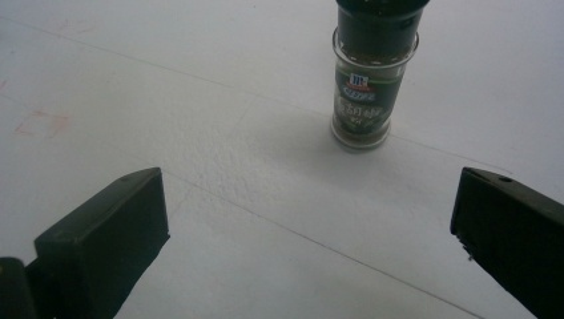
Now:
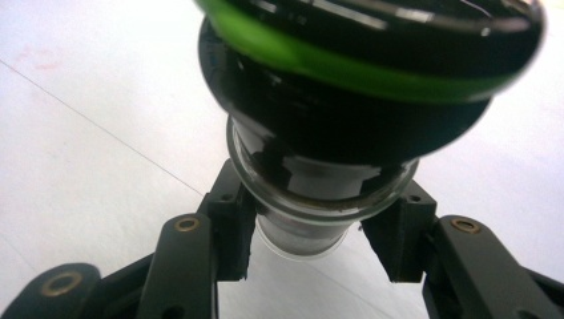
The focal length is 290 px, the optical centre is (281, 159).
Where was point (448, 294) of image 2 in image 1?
on the gripper
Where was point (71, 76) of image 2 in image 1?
[105, 34]
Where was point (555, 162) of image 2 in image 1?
[475, 32]
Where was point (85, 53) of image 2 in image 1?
[113, 19]
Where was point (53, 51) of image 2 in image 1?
[86, 21]
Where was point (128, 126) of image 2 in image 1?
[159, 57]
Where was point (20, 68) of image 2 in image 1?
[63, 35]
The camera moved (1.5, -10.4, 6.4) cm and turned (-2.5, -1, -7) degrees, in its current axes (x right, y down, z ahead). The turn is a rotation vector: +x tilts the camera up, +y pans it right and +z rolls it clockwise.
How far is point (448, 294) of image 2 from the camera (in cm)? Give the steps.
In image 1: it moves with the camera, so can't triangulate
Depth ≈ 6.3 cm
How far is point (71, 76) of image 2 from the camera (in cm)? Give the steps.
In image 1: (105, 34)
Lens distortion: small
Without the rotation = (105, 34) rotated by (2.5, 1, 7) degrees = (126, -1)
Disparity in y = -1 - 76 = -77 px
Pixels from centre = -1 - 159 = -160 px
Depth = (focal length × move down - pixels from centre × move ahead) / disparity = (290 × (-10.4) - (-160) × 6.4) / (-77) = (-3016 - (-1024)) / (-77) = -1992 / (-77) = 25.9 cm
